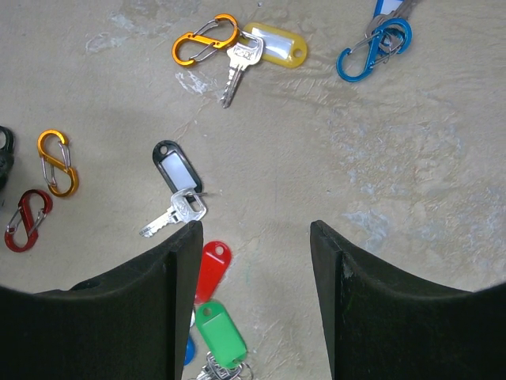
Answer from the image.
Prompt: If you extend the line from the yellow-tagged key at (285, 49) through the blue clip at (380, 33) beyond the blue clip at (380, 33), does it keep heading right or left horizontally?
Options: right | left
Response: right

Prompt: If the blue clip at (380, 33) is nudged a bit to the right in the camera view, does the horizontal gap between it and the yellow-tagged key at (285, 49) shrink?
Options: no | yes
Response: no

